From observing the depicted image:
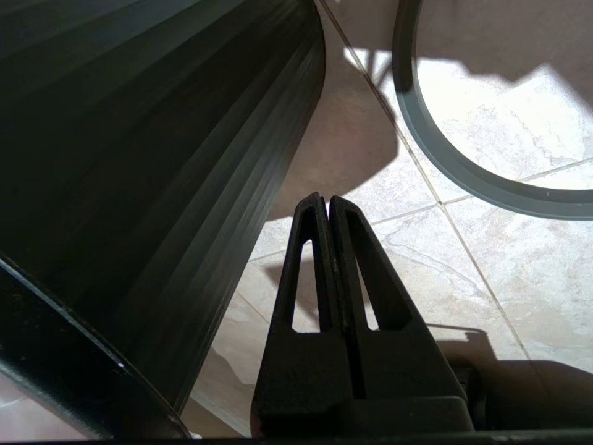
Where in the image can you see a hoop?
(488, 188)

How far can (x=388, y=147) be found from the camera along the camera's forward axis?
1.090 ft

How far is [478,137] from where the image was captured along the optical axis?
30.1cm

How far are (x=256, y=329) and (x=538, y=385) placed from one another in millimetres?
378

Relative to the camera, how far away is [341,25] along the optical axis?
0.278m

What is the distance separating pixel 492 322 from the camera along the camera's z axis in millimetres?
433

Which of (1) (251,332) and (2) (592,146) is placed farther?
(1) (251,332)

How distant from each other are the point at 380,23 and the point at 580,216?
20.8 cm

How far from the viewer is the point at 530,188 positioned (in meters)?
0.312

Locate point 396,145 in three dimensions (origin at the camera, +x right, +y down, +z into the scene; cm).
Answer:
(8.2, -6.3, 32.8)

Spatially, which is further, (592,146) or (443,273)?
(443,273)

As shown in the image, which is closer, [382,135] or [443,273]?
[382,135]

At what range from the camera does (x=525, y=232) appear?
0.345 meters

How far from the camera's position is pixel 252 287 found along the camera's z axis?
0.531m

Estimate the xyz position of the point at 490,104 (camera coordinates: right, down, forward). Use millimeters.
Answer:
(138, -84, 283)

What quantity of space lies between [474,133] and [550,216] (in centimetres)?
8.8

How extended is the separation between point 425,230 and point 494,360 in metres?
0.219

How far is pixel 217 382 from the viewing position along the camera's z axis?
79.4cm
